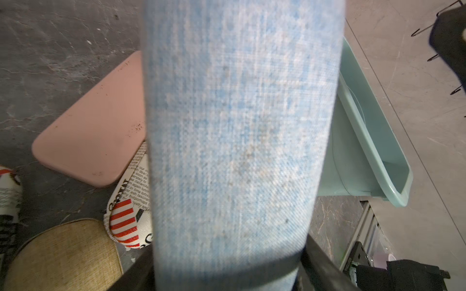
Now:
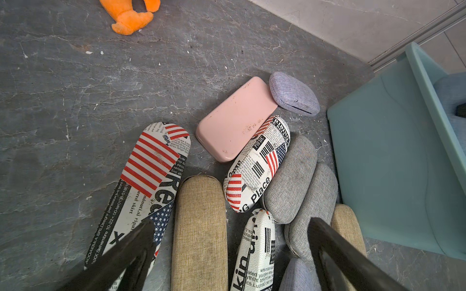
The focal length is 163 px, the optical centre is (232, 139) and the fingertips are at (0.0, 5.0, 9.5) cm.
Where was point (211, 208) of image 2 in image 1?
[82, 274]
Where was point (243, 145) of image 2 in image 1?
[131, 153]
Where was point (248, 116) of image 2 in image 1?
[133, 110]
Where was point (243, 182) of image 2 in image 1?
[137, 208]
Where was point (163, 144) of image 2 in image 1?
out of view
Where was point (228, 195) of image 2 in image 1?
[116, 235]
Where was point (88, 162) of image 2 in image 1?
out of view
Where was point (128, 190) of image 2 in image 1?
out of view
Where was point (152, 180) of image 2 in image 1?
out of view
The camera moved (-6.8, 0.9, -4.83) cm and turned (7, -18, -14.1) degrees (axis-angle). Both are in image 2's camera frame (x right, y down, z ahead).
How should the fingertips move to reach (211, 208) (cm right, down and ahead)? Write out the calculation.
Same point in image 1: (82, 274)
Lens distortion: small
Corrected for the turn = (82, 274) rotated by (-7, 18, 14.1) degrees = (125, 244)
Shift in x = 125 − 211 = -86 px
Pixels from centre = 125 − 232 = -107 px
Depth = (focal length × move right − pixels from centre × move ahead) ÷ shift = (163 × (-6.8) − (-107) × (-4.83)) ÷ (-86) = (-1108.4 − 516.81) ÷ (-86) = -1625.21 ÷ (-86) = 18.9 cm
Right of the camera ≈ -2.4 cm
Down from the camera ≈ 7.6 cm
From the fingertips = (right, down, depth) − fingertips = (-2.4, 7.6, 18.9) − (0.0, 5.0, 9.5) = (-2.4, 2.6, 9.4) cm
Between the fingers? no
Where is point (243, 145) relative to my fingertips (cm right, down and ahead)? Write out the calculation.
Same point in image 1: (131, 153)
Lens distortion: small
Corrected for the turn = (131, 153) rotated by (-7, 18, 14.1) degrees = (189, 154)
Shift in x = 189 − 243 = -54 px
Pixels from centre = 189 − 232 = -43 px
Depth = (focal length × move right − pixels from centre × move ahead) ÷ shift = (163 × (-6.8) − (-43) × (-4.83)) ÷ (-54) = (-1108.4 − 207.69) ÷ (-54) = -1316.09 ÷ (-54) = 24.4 cm
Right of the camera = (x − centre x) × depth ÷ focal length = (243 − 232) × 24.4 ÷ 163 = 1.6 cm
Down from the camera = (y − centre y) × depth ÷ focal length = (145 − 139) × 24.4 ÷ 163 = 0.9 cm
From the fingertips = (right, down, depth) − fingertips = (1.6, 0.9, 24.4) − (0.0, 5.0, 9.5) = (1.6, -4.1, 14.9) cm
Between the fingers? no
